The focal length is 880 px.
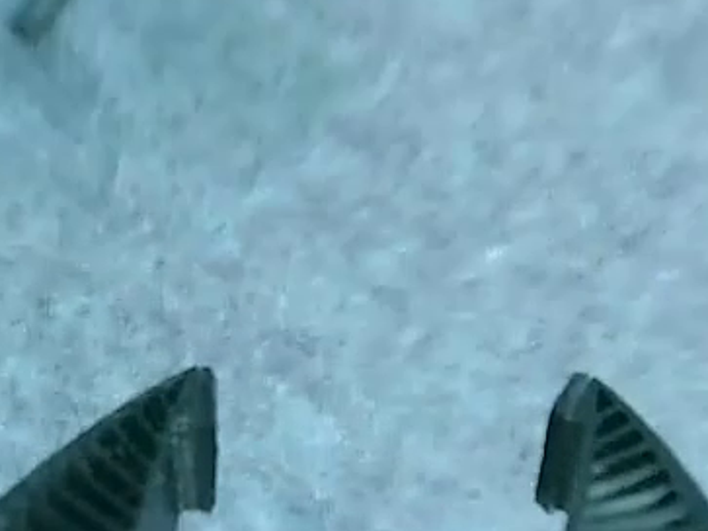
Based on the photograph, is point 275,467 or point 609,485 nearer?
point 609,485

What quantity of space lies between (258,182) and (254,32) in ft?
0.10

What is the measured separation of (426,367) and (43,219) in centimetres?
8.4

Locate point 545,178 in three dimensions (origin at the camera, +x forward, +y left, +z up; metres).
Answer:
(0.185, -0.039, 0.018)

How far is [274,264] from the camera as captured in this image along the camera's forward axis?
17.8cm

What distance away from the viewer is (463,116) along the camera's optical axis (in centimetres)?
18.0

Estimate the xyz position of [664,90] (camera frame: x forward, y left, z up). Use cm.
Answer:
(18.7, -6.4, 3.6)

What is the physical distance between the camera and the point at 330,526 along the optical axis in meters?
0.19

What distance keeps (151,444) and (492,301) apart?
0.10 m

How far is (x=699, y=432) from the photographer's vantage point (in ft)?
0.65

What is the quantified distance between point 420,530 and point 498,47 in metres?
0.10

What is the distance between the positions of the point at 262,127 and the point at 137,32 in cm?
3.0

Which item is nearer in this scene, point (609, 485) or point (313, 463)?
point (609, 485)

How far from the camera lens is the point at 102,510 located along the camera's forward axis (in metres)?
0.10

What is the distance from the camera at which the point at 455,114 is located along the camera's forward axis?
0.18 meters

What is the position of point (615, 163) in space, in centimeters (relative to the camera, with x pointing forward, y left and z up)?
(18.7, -5.4, 2.1)

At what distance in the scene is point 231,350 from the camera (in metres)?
0.18

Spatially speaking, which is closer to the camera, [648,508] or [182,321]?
[648,508]

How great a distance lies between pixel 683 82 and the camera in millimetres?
187

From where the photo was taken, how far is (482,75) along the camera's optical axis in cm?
18.0

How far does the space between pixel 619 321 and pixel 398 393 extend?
1.94 inches
